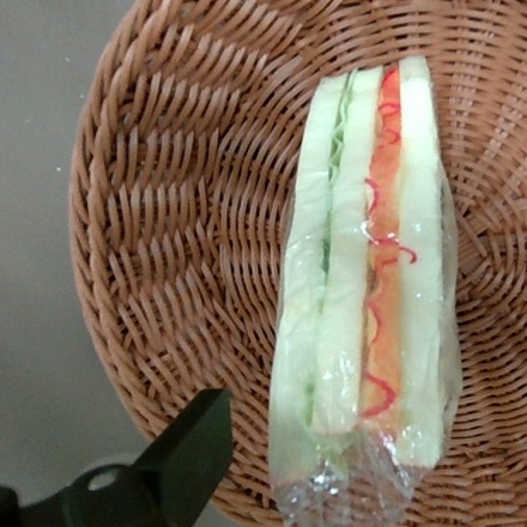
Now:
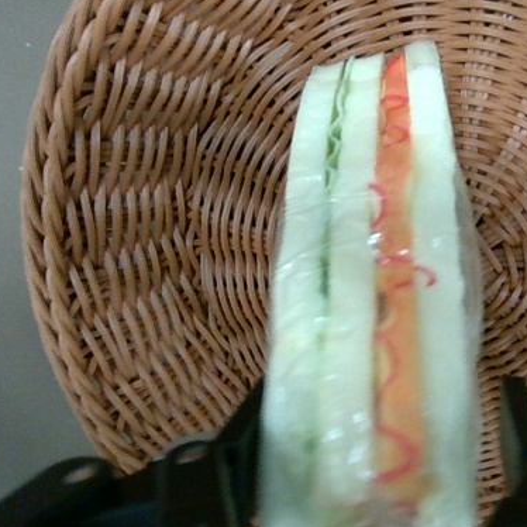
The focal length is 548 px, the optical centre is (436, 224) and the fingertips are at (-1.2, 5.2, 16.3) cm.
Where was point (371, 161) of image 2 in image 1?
[367, 159]
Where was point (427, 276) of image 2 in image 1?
[410, 255]
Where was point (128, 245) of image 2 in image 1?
[158, 235]
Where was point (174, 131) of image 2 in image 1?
[198, 134]
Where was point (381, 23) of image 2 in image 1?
[380, 40]
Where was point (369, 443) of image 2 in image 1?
[357, 385]
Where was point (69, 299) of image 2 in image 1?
[109, 281]
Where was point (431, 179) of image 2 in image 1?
[417, 175]
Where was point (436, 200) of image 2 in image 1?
[419, 192]
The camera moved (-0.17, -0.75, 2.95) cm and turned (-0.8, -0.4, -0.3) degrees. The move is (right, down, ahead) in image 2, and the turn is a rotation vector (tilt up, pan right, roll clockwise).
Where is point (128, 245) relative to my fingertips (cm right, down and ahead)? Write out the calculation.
Same point in image 1: (158, 235)
Lens distortion: small
Without the rotation = (158, 235) rotated by (0.8, 0.4, 0.3) degrees = (163, 226)
Shift in x = 163 - 128 = 35 px
Pixels from centre = 163 - 436 = -273 px
Depth = (focal length * move right - pixels from centre * move ahead) / shift = (548 * (-0.17) - (-273) * 2.95) / 35 = (-93.16 - (-805.35)) / 35 = 712.19 / 35 = 20.3 cm
Right of the camera = (x - centre x) * depth / focal length = (128 - 436) * 20.3 / 548 = -11.4 cm
Down from the camera = (y - centre y) * depth / focal length = (245 - 224) * 20.3 / 548 = 0.8 cm
From the fingertips = (right, down, depth) - fingertips = (-11.4, 0.8, 20.3) - (-1.2, 5.2, 16.3) = (-10.2, -4.4, 4.0) cm
Between the fingers? no
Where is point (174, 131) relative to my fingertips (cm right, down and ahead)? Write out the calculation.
Same point in image 1: (198, 134)
Lens distortion: small
Without the rotation = (198, 134) rotated by (0.8, 0.4, 0.3) degrees = (202, 125)
Shift in x = 202 - 174 = 28 px
Pixels from centre = 202 - 436 = -234 px
Depth = (focal length * move right - pixels from centre * move ahead) / shift = (548 * (-0.17) - (-234) * 2.95) / 28 = (-93.16 - (-690.3)) / 28 = 597.14 / 28 = 21.3 cm
Right of the camera = (x - centre x) * depth / focal length = (174 - 436) * 21.3 / 548 = -10.2 cm
Down from the camera = (y - centre y) * depth / focal length = (131 - 224) * 21.3 / 548 = -3.6 cm
From the fingertips = (right, down, depth) - fingertips = (-10.2, -3.6, 21.3) - (-1.2, 5.2, 16.3) = (-9.0, -8.8, 5.0) cm
Between the fingers? no
